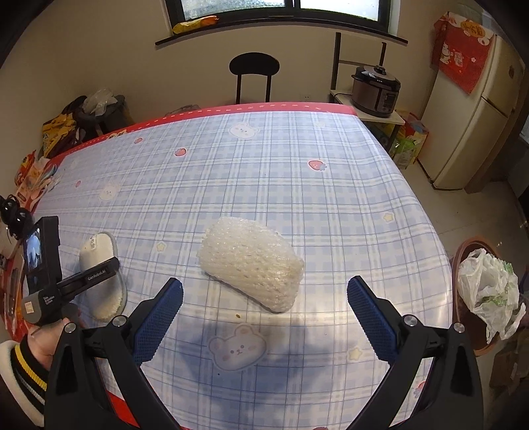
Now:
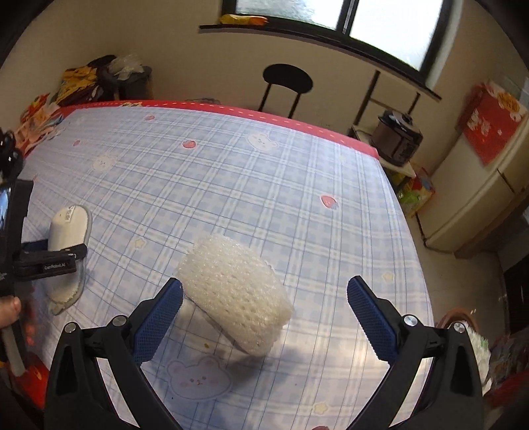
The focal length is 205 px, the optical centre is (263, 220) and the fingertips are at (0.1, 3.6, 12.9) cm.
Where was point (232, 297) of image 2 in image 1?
[246, 262]
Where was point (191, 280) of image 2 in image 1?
[210, 260]
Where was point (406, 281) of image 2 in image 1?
[406, 217]
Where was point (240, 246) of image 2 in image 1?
[245, 220]
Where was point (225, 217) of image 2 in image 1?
[228, 203]
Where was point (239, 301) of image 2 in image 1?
[253, 264]
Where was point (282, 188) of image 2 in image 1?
[271, 165]
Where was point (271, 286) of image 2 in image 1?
[277, 244]
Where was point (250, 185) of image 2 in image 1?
[243, 170]
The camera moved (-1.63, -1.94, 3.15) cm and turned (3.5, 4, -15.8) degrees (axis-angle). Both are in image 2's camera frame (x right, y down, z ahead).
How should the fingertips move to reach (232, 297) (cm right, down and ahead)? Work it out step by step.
In image 1: (246, 262)
Lens distortion: too large to triangulate
Estimated depth: about 16.4 cm
Right of the camera: about -2.6 cm
Down from the camera: about 6.5 cm
From the fingertips = (right, down, depth) - fingertips = (-2.6, 6.5, 16.4) - (0.1, 3.6, 12.9) = (-2.7, 2.9, 3.5) cm
Would the fingertips close on that exact spot? no
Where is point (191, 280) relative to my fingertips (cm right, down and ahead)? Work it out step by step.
In image 1: (210, 260)
Lens distortion: too large to triangulate
Estimated depth: about 17.6 cm
Right of the camera: about -6.7 cm
Down from the camera: about 5.6 cm
From the fingertips = (right, down, depth) - fingertips = (-6.7, 5.6, 17.6) - (0.1, 3.6, 12.9) = (-6.8, 2.0, 4.7) cm
Would the fingertips close on that exact spot? no
